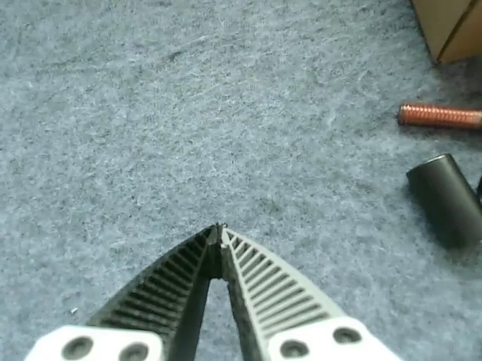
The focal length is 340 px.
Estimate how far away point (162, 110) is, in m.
0.177
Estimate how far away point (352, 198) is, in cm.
14.6
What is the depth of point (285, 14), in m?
0.174
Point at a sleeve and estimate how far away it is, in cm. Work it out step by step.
Position in the image: (445, 197)
Endpoints: (427, 161), (474, 246)
Size in the image = √((474 − 427)² + (246 − 161)²) = 97 px
Real size ≈ 3.4 cm
Depth = focal length × real size / size in the image = 340 × 3.4 / 97 = 11.9 cm
